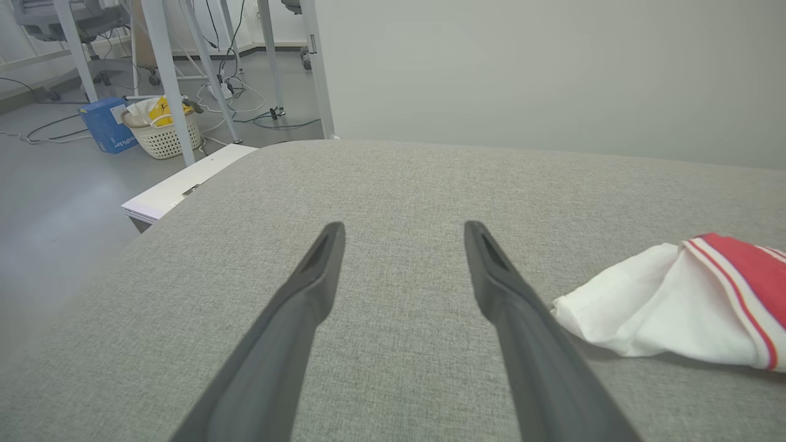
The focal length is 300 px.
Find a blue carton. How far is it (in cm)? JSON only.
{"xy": [113, 135], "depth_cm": 121.6}
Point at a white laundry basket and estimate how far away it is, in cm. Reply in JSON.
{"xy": [156, 137], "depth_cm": 115.1}
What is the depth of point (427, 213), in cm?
26.9
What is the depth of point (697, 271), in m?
0.171
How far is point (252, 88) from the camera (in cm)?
190.7
